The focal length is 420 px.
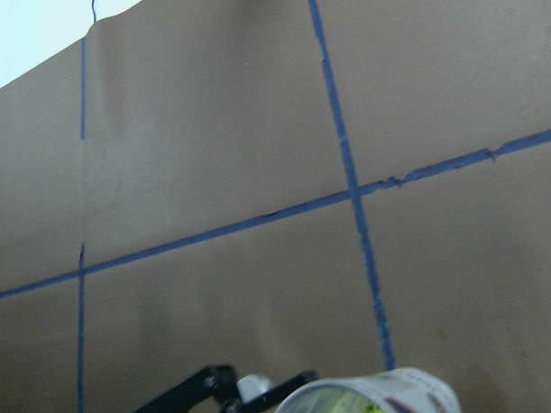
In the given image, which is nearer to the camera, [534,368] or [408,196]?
[534,368]

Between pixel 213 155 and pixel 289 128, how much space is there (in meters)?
0.107

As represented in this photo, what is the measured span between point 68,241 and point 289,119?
0.375 metres

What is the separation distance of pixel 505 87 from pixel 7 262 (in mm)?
727

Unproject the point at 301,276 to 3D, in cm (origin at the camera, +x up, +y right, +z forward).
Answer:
(-7.2, 2.7, 43.1)

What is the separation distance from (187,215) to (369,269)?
0.237m

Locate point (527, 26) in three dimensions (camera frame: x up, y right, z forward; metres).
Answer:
(0.165, 0.230, 0.378)

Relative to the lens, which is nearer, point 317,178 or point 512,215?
point 512,215

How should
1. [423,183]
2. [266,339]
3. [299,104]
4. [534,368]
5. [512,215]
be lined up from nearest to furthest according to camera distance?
[534,368] → [512,215] → [423,183] → [266,339] → [299,104]

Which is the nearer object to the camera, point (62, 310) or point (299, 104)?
point (299, 104)

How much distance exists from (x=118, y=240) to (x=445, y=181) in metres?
0.416

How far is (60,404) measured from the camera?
0.550 metres

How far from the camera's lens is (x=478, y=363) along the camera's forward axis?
1.126ft

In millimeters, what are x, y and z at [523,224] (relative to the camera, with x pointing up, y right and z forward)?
(-15, 207, 349)

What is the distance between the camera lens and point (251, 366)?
0.437 meters

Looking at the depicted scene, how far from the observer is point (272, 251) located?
452mm

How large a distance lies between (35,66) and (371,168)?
2.167 feet

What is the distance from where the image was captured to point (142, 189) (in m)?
0.561

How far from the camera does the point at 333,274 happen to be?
416 millimetres

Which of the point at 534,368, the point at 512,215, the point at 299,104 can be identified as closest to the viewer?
the point at 534,368

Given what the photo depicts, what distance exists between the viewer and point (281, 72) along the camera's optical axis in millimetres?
495

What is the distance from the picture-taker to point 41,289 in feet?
2.020

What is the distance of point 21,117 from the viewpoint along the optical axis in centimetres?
73.6
